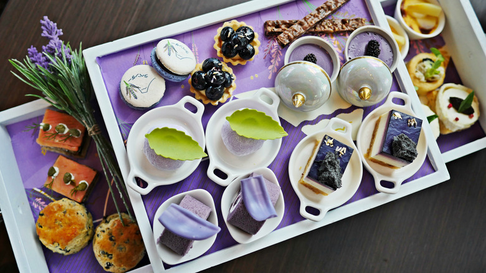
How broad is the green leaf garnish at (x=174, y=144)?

roughly 2.7 centimetres

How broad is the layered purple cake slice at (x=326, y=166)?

roughly 3.8 centimetres

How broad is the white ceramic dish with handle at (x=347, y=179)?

roughly 8.0 centimetres

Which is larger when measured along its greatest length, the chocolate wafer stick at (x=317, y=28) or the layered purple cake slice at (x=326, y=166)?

Looks like the chocolate wafer stick.

